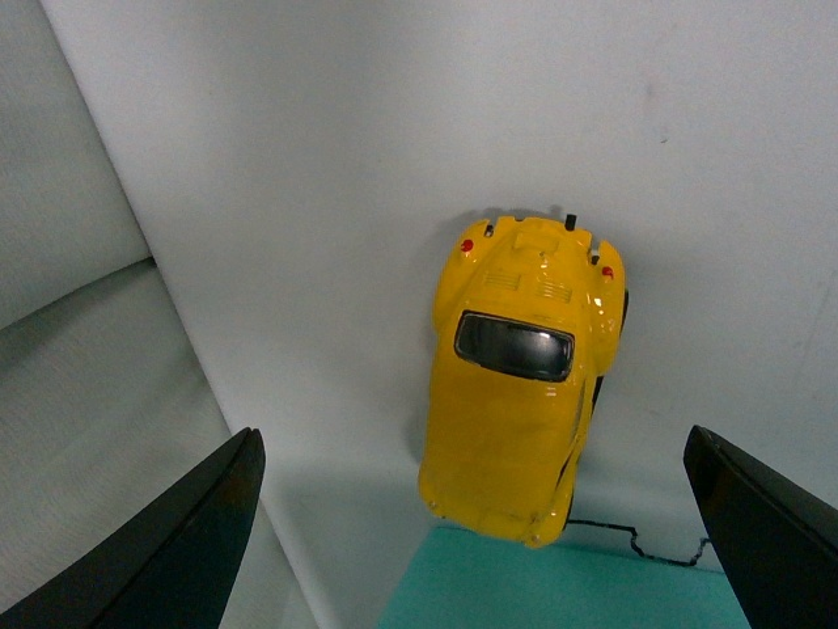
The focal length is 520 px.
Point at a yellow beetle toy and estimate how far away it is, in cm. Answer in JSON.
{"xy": [524, 380], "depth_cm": 11.6}
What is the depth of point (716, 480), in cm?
9.0
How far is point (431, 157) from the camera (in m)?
0.136
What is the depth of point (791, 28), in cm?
10.1
